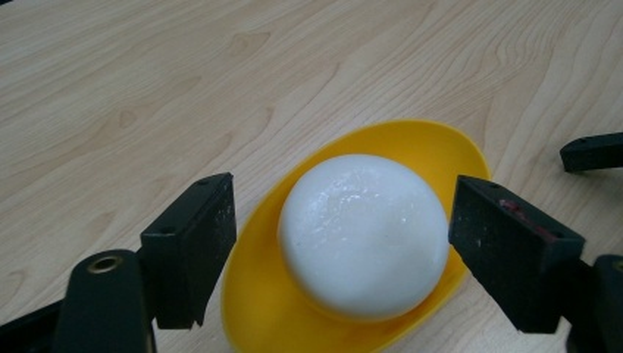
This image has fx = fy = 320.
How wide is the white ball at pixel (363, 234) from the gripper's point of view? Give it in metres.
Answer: 0.06 m
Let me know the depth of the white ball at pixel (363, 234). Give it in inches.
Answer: 4 in
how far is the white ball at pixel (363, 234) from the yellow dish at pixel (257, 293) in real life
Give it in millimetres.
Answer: 48 mm
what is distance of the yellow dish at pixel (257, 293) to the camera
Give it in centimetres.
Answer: 12 cm
